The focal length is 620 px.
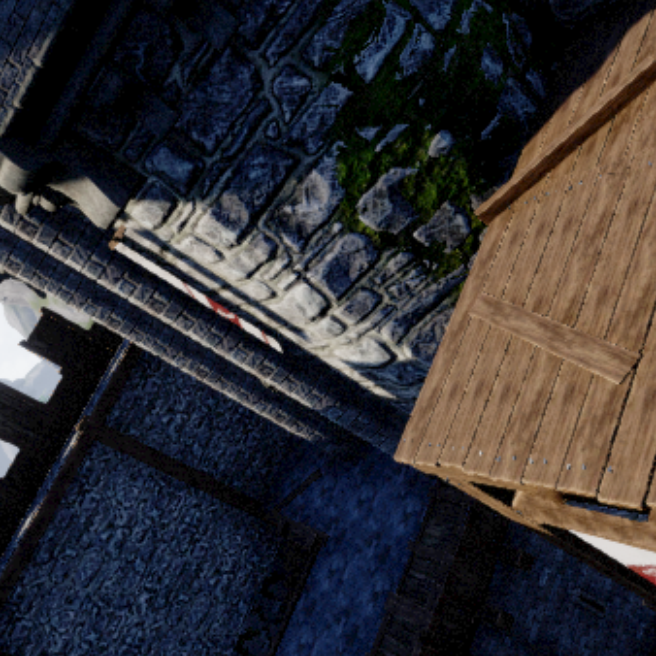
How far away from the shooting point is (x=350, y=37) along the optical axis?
20.7 feet

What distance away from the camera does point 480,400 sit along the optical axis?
17.7ft

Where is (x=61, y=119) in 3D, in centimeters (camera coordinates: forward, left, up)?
(604, 263, 203)

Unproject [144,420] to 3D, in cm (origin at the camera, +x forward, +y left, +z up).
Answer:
(1454, 443, -224)

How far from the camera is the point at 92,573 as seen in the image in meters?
13.6

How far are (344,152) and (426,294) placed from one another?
6.94 ft

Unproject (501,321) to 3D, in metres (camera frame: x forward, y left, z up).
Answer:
(5.72, -1.55, 0.04)

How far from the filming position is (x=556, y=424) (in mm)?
4637

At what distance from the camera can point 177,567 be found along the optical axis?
14.6 metres

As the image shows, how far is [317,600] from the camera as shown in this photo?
12.1m

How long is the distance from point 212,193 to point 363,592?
7.87 metres

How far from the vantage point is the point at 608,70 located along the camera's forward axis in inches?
260

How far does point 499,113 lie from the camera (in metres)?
7.09

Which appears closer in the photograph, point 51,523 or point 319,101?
point 319,101

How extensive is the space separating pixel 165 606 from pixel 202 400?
5016mm

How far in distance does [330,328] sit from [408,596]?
508 cm

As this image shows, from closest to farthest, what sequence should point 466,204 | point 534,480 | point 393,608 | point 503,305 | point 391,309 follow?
1. point 534,480
2. point 503,305
3. point 466,204
4. point 391,309
5. point 393,608

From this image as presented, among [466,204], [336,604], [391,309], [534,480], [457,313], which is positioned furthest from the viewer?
[336,604]

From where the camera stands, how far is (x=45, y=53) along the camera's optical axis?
560 cm

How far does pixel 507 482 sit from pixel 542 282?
73.3 inches

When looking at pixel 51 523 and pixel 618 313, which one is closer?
pixel 618 313

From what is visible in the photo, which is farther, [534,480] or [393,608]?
[393,608]

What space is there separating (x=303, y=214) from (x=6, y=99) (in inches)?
127
